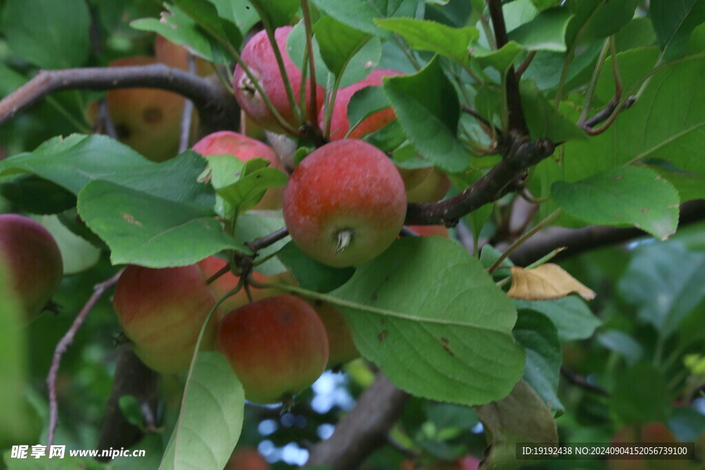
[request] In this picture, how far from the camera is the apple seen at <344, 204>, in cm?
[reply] 38.3 cm
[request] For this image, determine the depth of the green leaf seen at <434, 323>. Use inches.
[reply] 16.3 in
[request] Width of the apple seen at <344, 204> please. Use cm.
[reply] 5.0 cm
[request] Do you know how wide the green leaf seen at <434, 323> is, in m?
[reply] 0.061 m
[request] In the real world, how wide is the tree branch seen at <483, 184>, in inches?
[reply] 0.4 in
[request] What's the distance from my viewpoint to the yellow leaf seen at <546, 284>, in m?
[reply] 0.415 m
